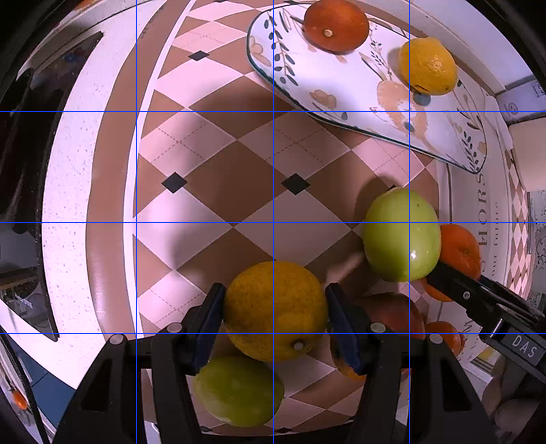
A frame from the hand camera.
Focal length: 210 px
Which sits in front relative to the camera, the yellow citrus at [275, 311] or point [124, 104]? the yellow citrus at [275, 311]
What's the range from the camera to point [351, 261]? 147 mm
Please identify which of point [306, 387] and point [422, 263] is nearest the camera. point [422, 263]
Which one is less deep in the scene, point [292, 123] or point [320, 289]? point [320, 289]
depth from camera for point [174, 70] 125 mm
